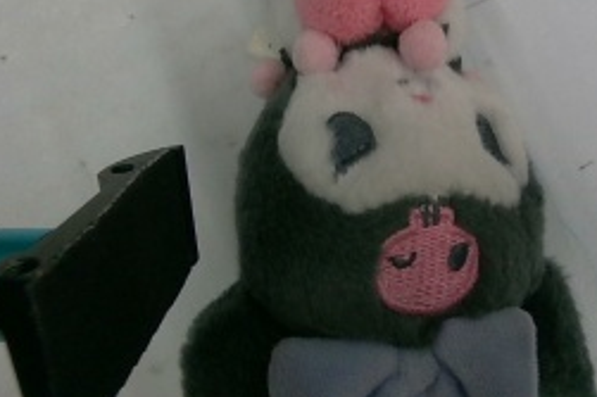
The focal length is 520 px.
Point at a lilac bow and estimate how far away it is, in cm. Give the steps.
Position in the image: (348, 386)
Edge pixels: (269, 369), (536, 369)
Size in pixels = 536 - 269 = 267 px
Physical size ≈ 4.5 cm
Depth = focal length × physical size / size in pixels = 520 × 4.5 / 267 = 8.8 cm
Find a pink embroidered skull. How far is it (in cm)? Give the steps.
Position in the image: (426, 279)
Edge pixels: (426, 208), (426, 314)
Size in pixels = 314 - 208 = 106 px
Physical size ≈ 1.8 cm
Depth = focal length × physical size / size in pixels = 520 × 1.8 / 106 = 8.8 cm
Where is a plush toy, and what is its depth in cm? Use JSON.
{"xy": [391, 324], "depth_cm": 8.5}
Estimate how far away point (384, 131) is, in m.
0.087
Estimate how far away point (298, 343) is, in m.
0.087
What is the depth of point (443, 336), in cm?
8.7
